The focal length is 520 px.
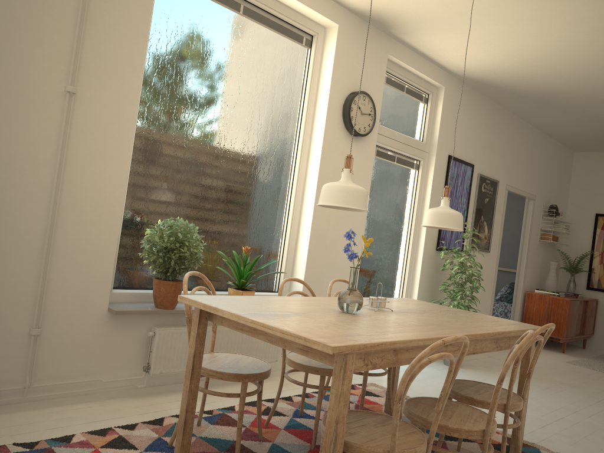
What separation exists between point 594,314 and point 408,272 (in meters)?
3.96

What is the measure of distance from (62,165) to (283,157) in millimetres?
1743

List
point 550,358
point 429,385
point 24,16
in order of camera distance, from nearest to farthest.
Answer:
1. point 24,16
2. point 429,385
3. point 550,358

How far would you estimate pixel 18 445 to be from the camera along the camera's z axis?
7.43ft

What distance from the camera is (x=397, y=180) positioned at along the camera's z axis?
16.5ft

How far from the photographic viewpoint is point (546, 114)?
625cm

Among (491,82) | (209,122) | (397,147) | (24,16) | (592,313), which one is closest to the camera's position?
(24,16)

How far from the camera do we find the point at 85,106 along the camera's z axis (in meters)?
2.77

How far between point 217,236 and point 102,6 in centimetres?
159

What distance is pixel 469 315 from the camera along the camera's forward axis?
2.98m

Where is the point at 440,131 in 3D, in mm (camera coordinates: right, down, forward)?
(1396, -923, 5280)

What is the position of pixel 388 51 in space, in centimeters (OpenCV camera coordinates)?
(76, -150, 457)

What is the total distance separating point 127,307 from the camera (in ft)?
9.92

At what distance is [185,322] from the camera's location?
3324 millimetres

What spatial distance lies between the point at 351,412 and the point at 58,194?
1812 mm

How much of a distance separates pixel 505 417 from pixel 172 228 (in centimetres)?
207

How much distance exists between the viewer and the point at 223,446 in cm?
254

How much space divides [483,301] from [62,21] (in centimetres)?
535

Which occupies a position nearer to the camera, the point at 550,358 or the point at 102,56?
the point at 102,56

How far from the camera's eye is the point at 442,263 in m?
5.53

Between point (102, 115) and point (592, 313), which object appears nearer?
point (102, 115)

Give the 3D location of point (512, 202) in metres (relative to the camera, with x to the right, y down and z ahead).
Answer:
(3.49, -0.33, 8.65)

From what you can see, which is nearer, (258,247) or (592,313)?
(258,247)
